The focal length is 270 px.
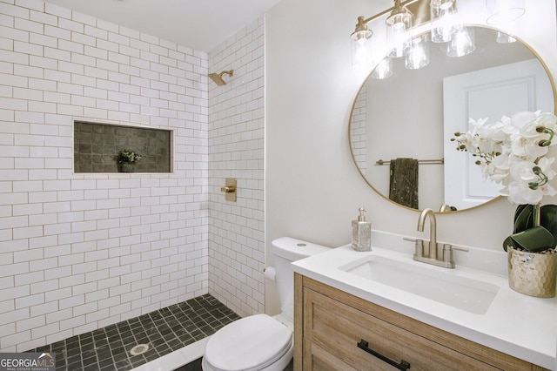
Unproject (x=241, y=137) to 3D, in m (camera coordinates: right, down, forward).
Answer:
(-0.31, -0.41, 2.29)

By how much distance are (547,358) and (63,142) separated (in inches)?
106

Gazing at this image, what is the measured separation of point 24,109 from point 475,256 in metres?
2.78

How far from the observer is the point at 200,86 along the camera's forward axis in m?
2.71

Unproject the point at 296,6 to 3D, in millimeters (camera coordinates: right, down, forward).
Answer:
(119, -1192, 1817)

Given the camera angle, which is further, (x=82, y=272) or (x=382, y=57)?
(x=82, y=272)

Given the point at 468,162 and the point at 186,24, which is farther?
the point at 186,24

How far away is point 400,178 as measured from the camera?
1304 mm

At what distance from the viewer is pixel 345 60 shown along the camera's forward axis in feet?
4.99

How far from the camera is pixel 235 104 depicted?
7.77 feet

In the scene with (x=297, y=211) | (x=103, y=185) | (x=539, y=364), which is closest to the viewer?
(x=539, y=364)

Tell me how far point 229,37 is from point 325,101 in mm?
1350

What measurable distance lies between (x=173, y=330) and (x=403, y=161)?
82.4 inches

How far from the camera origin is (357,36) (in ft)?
4.48

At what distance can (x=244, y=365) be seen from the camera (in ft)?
3.80

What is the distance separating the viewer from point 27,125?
189 cm

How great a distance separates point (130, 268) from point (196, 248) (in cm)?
58

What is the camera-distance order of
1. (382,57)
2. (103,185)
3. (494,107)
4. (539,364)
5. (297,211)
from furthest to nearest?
1. (103,185)
2. (297,211)
3. (382,57)
4. (494,107)
5. (539,364)

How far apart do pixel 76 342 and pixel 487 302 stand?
257cm

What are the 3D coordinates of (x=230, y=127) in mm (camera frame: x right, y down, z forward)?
(-430, -515, 2430)

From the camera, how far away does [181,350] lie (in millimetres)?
1899

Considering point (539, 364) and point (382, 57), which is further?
point (382, 57)

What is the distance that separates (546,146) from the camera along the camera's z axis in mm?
794
